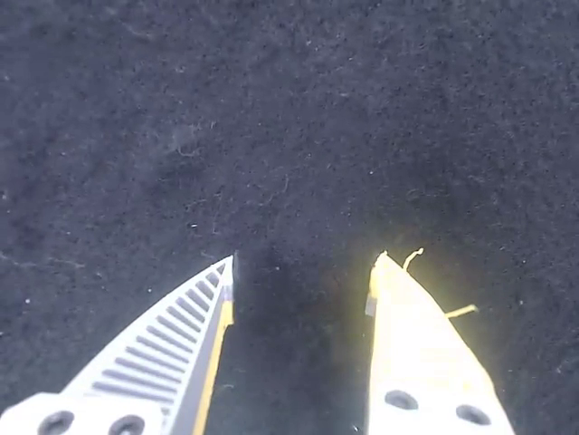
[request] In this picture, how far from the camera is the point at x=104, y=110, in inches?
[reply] 5.4in.
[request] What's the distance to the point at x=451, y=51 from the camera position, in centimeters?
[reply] 15.8cm.
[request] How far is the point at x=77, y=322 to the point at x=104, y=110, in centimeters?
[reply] 7.1cm.
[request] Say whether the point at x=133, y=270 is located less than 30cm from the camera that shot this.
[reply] Yes.
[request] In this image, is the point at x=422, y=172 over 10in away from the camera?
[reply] No.
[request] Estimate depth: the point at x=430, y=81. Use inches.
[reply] 6.2in.
